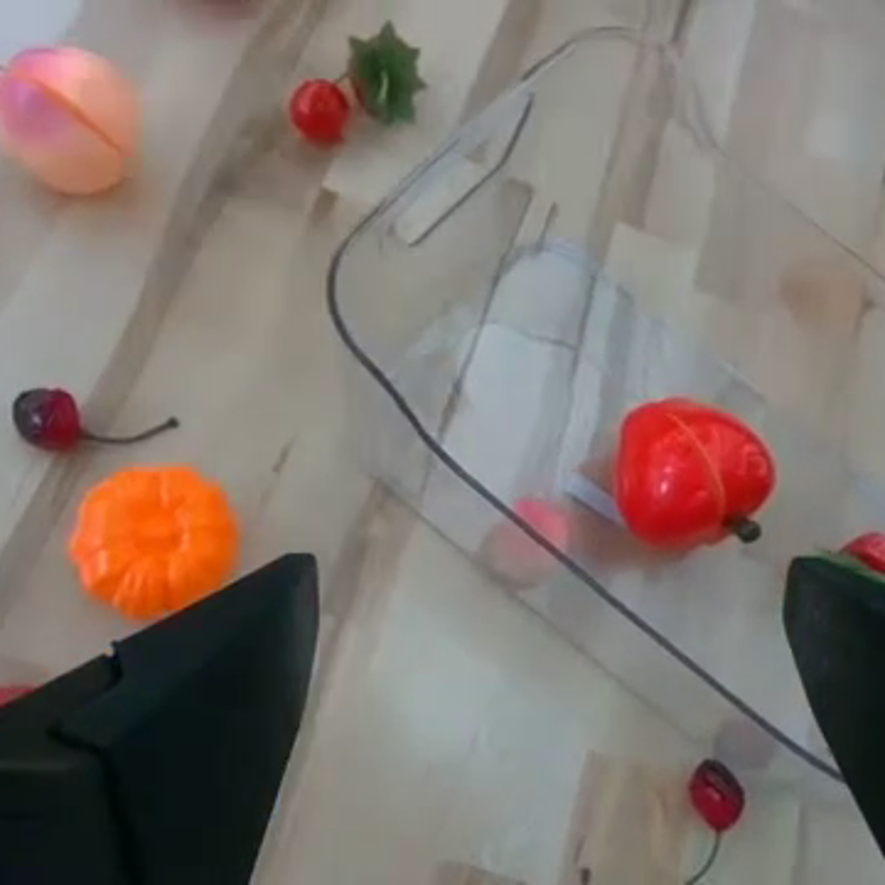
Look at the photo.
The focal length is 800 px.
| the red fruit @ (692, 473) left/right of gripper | right |
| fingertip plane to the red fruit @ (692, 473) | 16.8 centimeters |
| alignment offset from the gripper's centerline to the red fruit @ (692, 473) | right by 6.4 centimeters, down by 4.9 centimeters |
